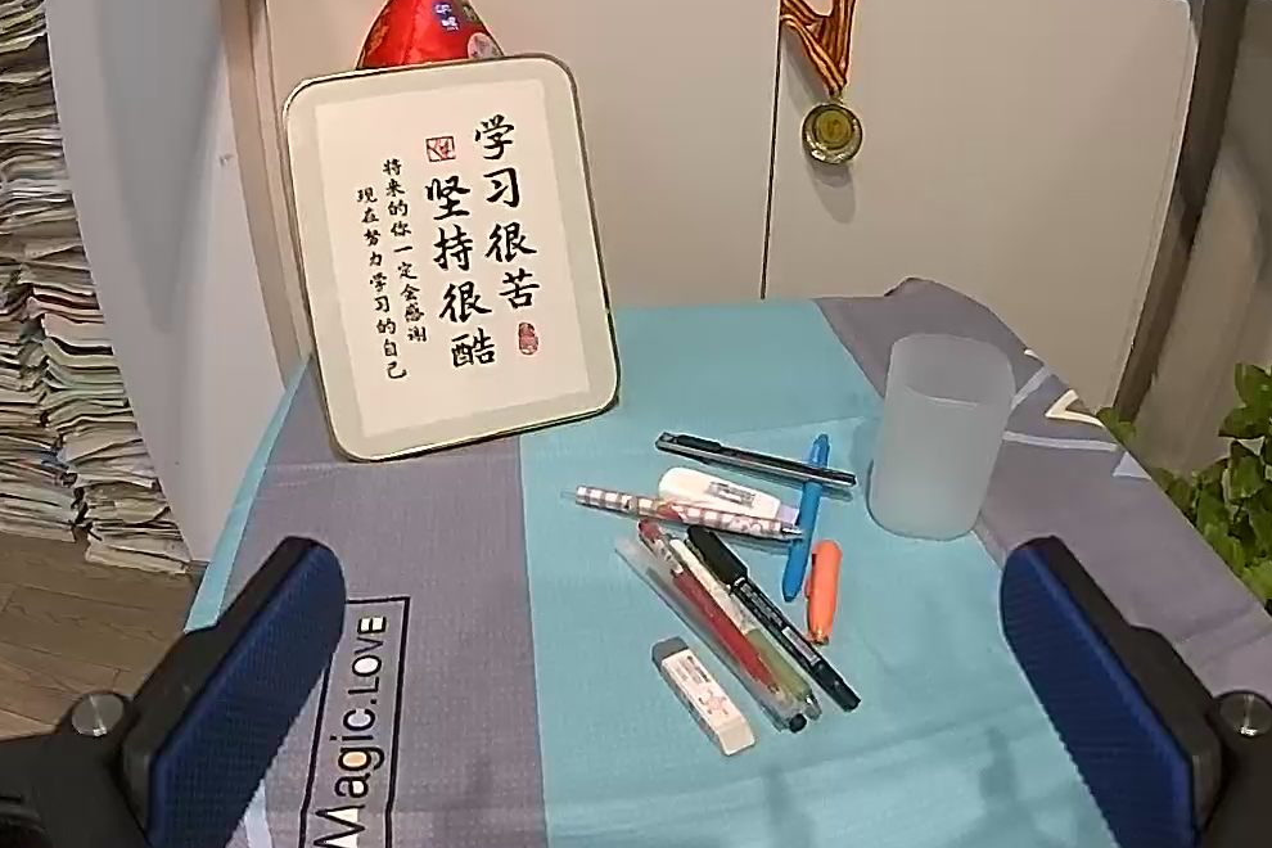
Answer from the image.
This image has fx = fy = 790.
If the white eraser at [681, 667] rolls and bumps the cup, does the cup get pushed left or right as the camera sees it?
Right
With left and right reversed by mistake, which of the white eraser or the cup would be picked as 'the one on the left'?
The cup
